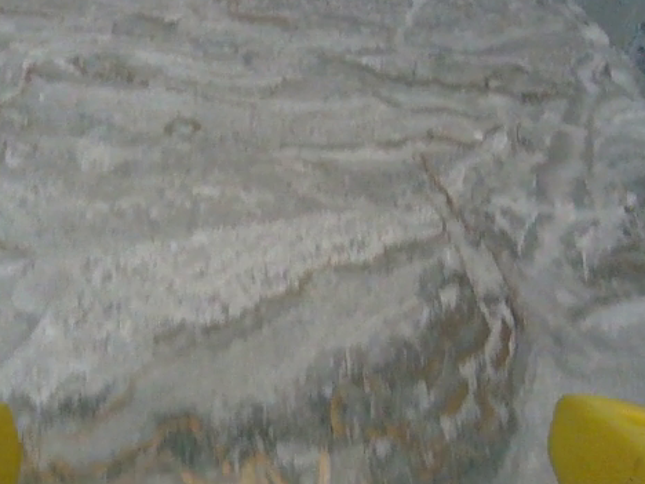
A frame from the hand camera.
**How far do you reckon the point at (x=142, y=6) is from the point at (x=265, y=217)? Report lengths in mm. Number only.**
151

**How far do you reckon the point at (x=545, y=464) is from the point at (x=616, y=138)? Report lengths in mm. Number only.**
158

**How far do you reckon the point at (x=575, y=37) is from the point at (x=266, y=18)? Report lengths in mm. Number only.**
167

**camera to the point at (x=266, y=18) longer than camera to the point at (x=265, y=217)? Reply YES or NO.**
YES.

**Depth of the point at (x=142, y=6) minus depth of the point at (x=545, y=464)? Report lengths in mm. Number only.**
111

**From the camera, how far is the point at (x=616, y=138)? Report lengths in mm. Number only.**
246

